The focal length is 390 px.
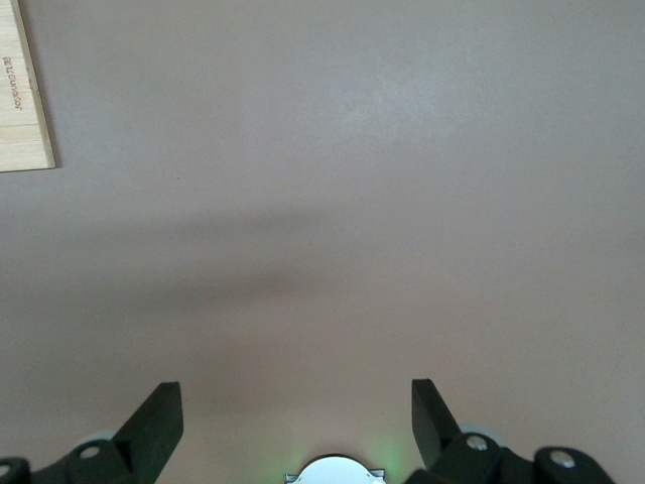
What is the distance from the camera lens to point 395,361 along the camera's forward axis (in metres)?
0.661

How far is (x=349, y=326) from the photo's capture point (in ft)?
2.123

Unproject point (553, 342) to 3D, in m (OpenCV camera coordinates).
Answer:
(0.385, 0.166, 0.650)

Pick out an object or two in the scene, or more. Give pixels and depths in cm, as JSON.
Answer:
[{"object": "board", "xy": [26, 100], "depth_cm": 55.6}]

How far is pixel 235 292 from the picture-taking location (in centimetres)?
63.6

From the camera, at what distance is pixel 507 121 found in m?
0.569

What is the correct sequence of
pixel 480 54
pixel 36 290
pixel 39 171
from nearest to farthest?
pixel 480 54, pixel 39 171, pixel 36 290

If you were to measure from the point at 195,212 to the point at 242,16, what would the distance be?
0.290 m

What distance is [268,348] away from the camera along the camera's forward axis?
2.158 ft

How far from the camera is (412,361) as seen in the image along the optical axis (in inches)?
26.00

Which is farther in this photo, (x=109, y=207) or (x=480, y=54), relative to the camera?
(x=109, y=207)

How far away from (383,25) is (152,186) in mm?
413

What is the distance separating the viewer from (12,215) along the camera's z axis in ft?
1.998

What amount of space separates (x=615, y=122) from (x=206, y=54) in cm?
60.3

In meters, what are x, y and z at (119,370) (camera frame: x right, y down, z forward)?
(-0.356, 0.220, 0.670)

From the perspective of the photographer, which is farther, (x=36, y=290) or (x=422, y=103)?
(x=36, y=290)

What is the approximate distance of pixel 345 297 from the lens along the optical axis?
0.636 metres

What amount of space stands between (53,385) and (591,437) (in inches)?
37.68
